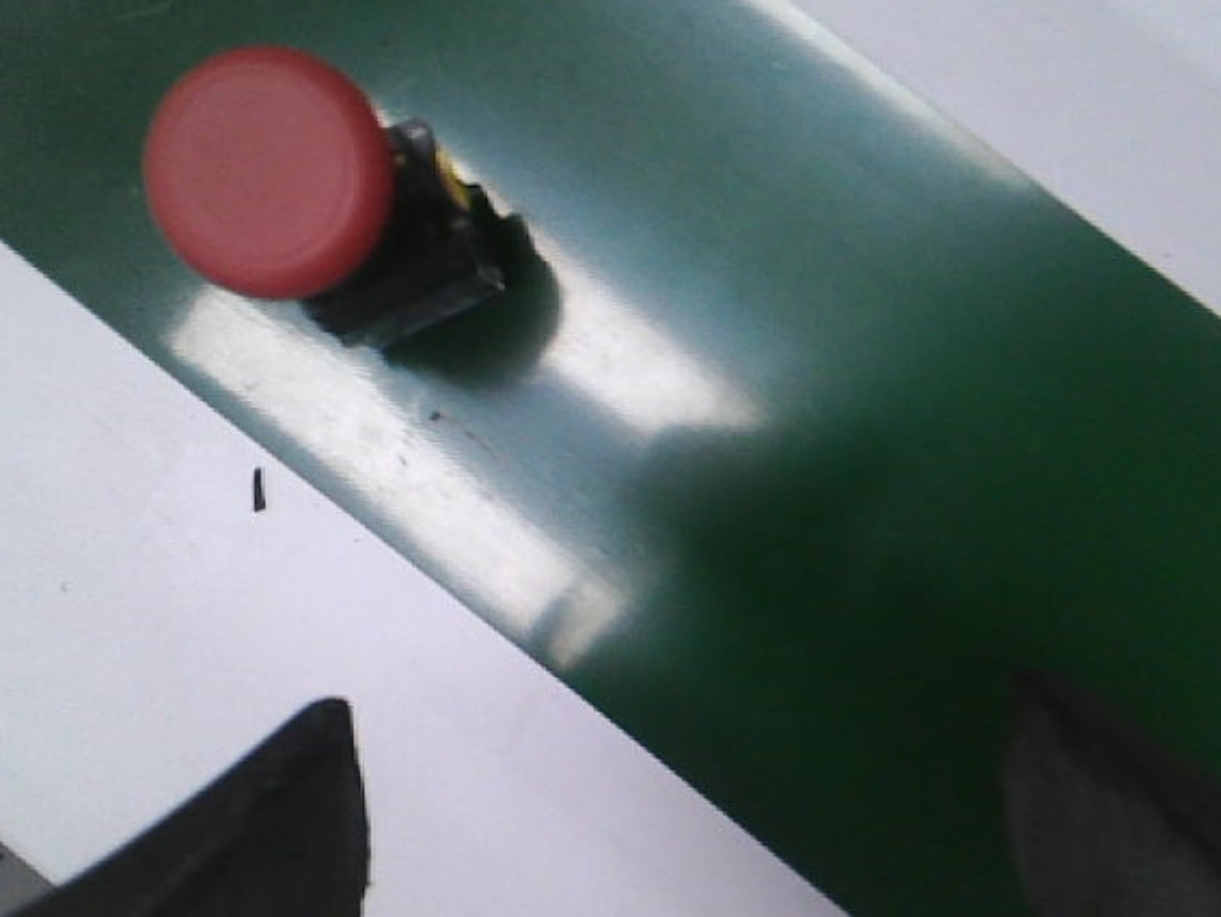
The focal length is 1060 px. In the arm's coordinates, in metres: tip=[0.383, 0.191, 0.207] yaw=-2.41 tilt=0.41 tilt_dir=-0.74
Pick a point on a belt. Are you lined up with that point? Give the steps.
Belt: at (898, 527)
Going straight down, the gripper lands at: (721, 653)
Offset right in the picture ≈ 0.039 m
Offset up in the picture ≈ 0.027 m
Picture right, in the arm's axes = (cos(yaw), sin(yaw)) = (cos(-2.41), sin(-2.41)) = (-0.744, -0.668)
Picture up, in the arm's axes = (-sin(yaw), cos(yaw)) = (0.668, -0.744)
Move = offset right × picture right + offset up × picture up = 0.039 × (-0.744, -0.668) + 0.027 × (0.668, -0.744) = (-0.011, -0.046) m
Target = tip + move = (0.383, 0.191) + (-0.011, -0.046) = (0.372, 0.145) m
Distance to move = √((-0.011)² + (-0.046)²) = 0.047 m
Lined up (within 0.02 m)? 0.047 ≥ 0.02, so no
